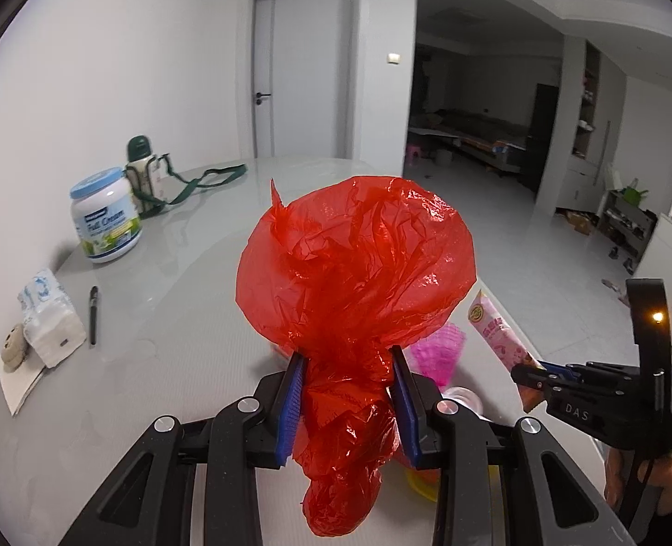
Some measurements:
What's the camera depth reading for pixel <348, 509>? Answer: 8.3 cm
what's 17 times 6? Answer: 17 times 6 is 102.
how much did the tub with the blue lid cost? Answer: i can't tell what it cost from a photo.
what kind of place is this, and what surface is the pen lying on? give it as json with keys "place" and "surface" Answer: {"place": "home interior", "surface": "table"}
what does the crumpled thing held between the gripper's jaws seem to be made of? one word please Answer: plastic
